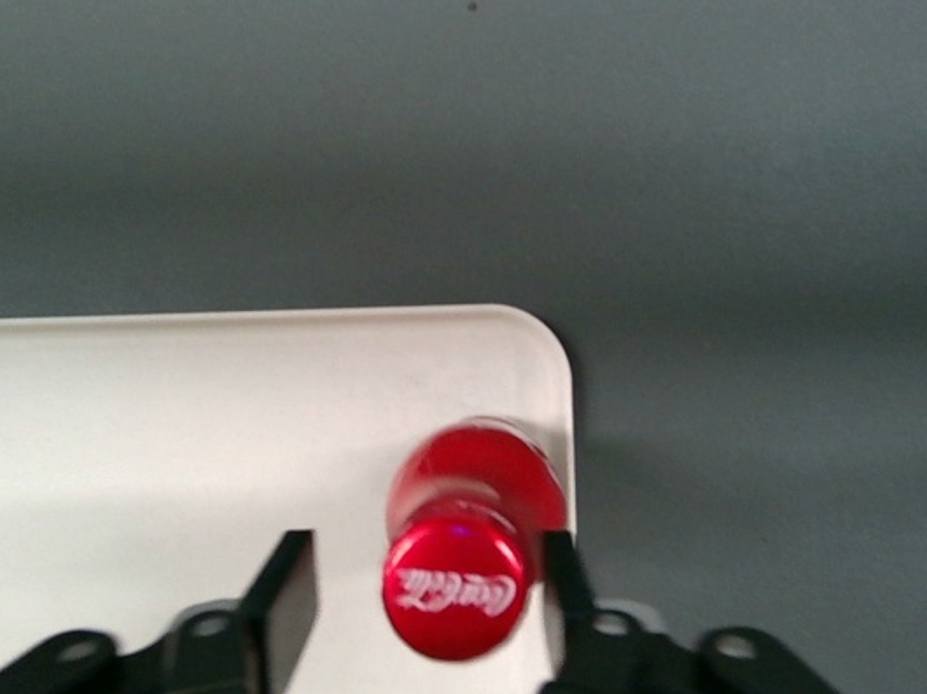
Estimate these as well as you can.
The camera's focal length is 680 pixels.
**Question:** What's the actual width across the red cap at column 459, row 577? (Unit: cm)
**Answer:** approximately 3.0 centimeters

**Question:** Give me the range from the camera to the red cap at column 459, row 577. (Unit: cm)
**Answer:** approximately 13.6 centimeters

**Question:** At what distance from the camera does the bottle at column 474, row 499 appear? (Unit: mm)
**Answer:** approximately 146 millimeters

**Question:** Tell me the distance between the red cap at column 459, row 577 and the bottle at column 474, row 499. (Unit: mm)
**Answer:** approximately 17 millimeters

